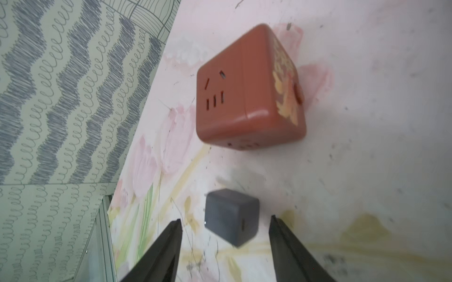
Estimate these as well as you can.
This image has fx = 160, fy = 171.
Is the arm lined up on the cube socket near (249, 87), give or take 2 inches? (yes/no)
no
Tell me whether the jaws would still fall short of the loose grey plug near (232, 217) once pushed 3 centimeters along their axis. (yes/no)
no
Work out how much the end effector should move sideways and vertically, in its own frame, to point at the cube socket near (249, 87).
right 13 millimeters, up 73 millimeters
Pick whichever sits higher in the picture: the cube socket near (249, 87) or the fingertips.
the cube socket near (249, 87)
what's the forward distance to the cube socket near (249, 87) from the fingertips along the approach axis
roughly 22 millimeters
